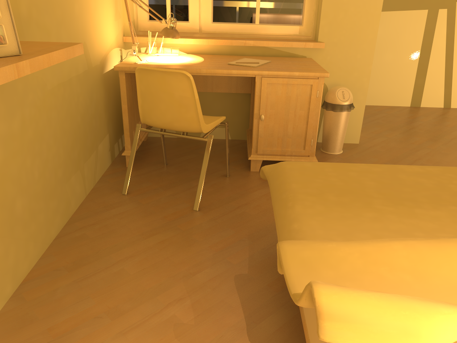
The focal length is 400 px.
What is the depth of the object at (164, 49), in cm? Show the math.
Opposite edges: (145, 49), (179, 49)
Actual size ≈ 25.8 cm
Apparent size = 179 − 145 = 34 px
Distance from the camera = focal length × actual size / apparent size = 400 × 25.8 / 34 = 303.5 cm
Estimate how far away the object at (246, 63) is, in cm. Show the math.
Opposite edges: (236, 63), (259, 63)
Actual size ≈ 16.3 cm
Apparent size = 259 − 236 = 23 px
Distance from the camera = focal length × actual size / apparent size = 400 × 16.3 / 23 = 283.5 cm
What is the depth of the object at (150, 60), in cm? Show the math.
Opposite edges: (135, 62), (164, 61)
Actual size ≈ 20.7 cm
Apparent size = √((164 − 135)² + (62 − 61)²) = 29 px
Distance from the camera = focal length × actual size / apparent size = 400 × 20.7 / 29 = 285.5 cm
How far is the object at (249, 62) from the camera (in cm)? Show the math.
Opposite edges: (227, 63), (270, 60)
Actual size ≈ 30.3 cm
Apparent size = √((270 − 227)² + (63 − 60)²) = 43 px
Distance from the camera = focal length × actual size / apparent size = 400 × 30.3 / 43 = 281.9 cm
